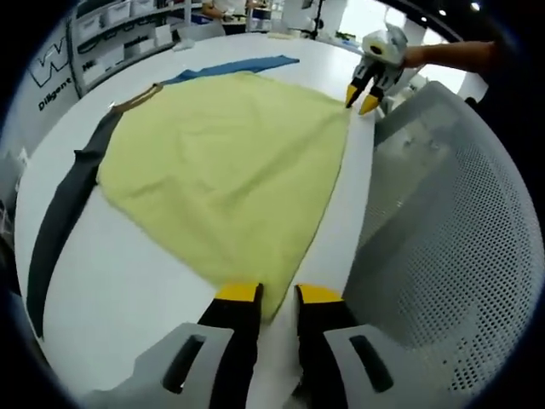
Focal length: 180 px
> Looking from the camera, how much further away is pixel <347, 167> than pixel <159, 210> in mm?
Approximately 62 mm
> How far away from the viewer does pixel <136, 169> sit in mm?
Approximately 161 mm
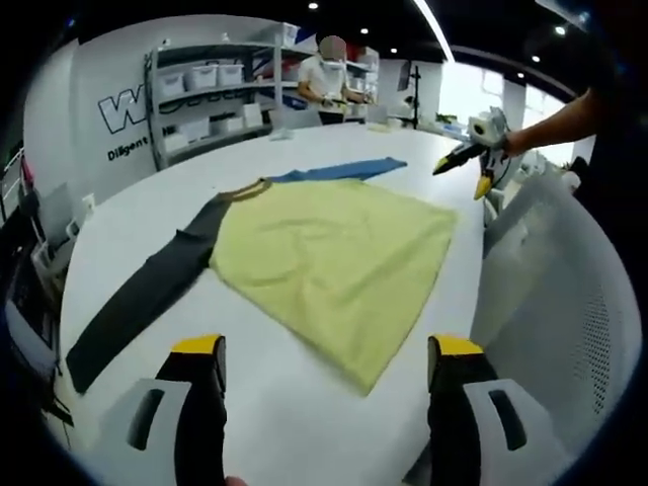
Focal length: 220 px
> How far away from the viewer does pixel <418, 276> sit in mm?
Approximately 244 mm
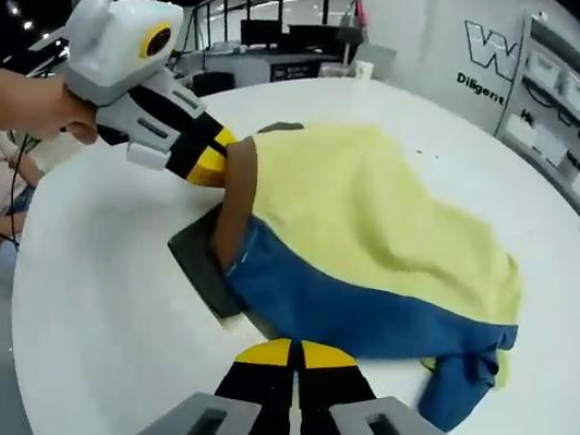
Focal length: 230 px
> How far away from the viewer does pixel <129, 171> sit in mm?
Approximately 252 mm
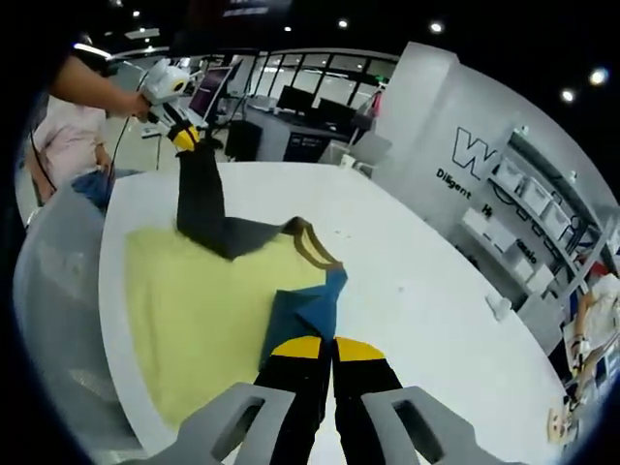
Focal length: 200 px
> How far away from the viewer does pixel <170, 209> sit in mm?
Approximately 393 mm
